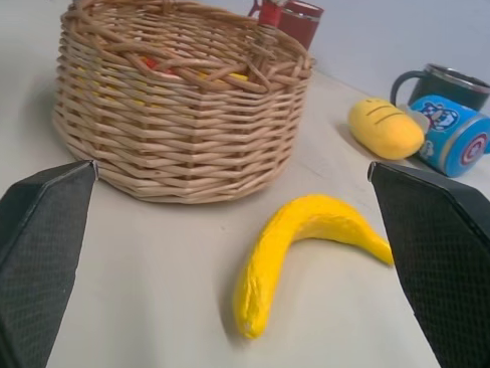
distance camera the yellow fruit at column 382, row 126 Looks like 16.7 inches.
Tell me the distance from the viewpoint to the basket at column 181, row 93. It's 8.8 inches away.
Check the length of the yellow fruit at column 382, row 126. Looks like 3.3 inches.
Tell me how far it is between the basket at column 181, row 93 and the yellow fruit at column 382, row 126. Roughly 11.2 inches.
